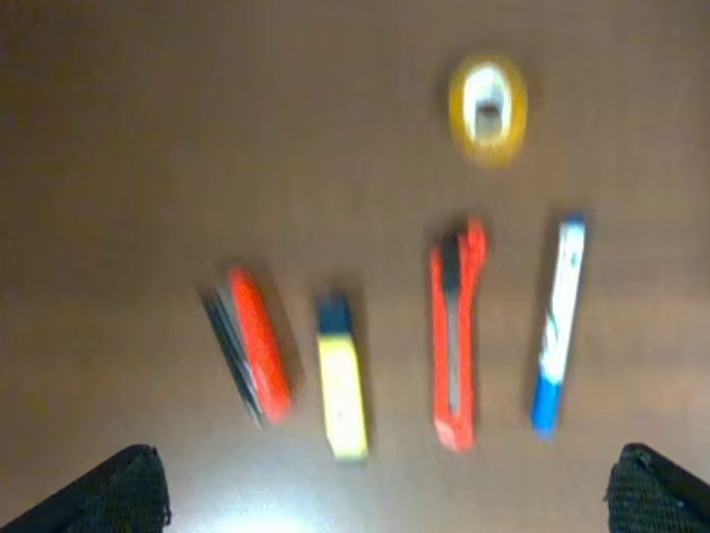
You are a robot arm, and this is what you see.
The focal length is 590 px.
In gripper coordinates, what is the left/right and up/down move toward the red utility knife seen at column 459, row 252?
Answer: 44 millimeters right, 95 millimeters down
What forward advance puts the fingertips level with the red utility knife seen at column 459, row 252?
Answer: 291 millimeters
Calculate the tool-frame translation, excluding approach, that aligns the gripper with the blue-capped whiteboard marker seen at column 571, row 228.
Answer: 113 millimeters right, 73 millimeters down
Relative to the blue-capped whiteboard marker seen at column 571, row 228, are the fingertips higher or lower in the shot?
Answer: lower
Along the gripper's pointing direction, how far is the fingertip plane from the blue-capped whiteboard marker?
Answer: 278 millimeters
